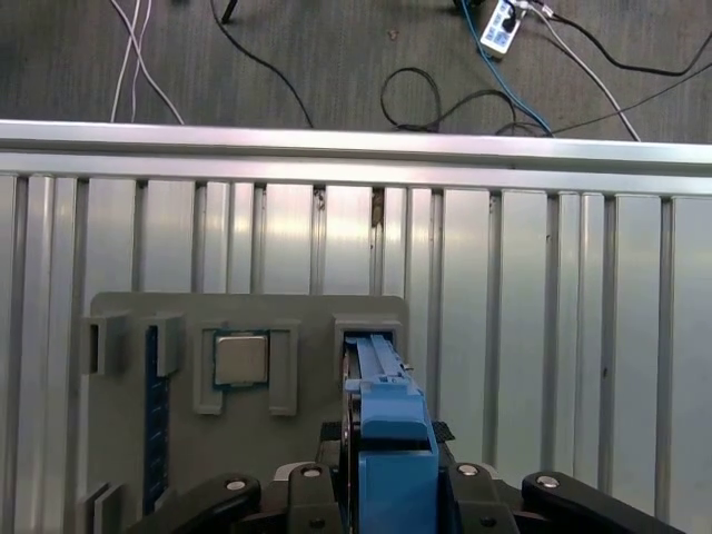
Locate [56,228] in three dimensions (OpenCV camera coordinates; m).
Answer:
(-0.200, -0.029, 0.295)

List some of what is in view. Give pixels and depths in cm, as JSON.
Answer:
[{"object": "processor chip", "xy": [240, 358], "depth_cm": 27.7}, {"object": "blue strip", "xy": [151, 401], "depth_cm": 26.5}]

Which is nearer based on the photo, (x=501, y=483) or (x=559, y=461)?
(x=501, y=483)

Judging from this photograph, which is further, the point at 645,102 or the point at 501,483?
the point at 645,102

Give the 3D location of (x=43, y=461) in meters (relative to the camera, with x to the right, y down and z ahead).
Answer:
(-0.207, 0.126, 0.292)

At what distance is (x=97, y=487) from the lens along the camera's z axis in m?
0.280

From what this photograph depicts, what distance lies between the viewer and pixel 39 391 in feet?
0.960

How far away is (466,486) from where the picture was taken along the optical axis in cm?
10.7

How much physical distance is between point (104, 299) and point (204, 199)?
3.63 inches

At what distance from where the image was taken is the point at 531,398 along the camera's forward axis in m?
0.299

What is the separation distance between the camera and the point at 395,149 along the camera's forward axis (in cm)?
29.9

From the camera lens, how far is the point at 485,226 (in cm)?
30.0

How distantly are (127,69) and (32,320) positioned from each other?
1101 mm

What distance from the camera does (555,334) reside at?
0.988 feet

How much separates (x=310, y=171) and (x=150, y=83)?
3.554 feet

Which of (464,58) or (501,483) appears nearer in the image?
(501,483)

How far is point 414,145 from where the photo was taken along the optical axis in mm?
299

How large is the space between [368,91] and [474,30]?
1.044 feet
